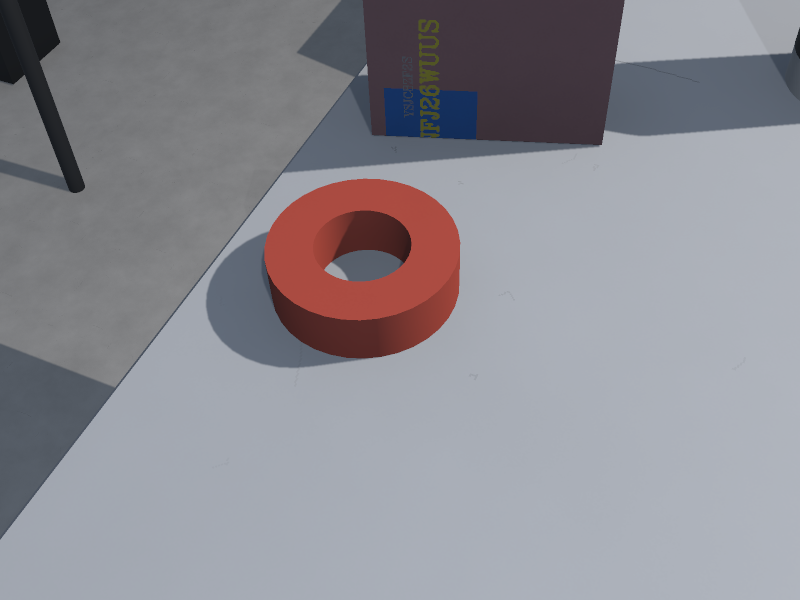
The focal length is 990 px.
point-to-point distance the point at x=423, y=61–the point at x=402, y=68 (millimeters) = 8
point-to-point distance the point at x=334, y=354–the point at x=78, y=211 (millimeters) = 1467
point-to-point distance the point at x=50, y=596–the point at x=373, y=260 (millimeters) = 147
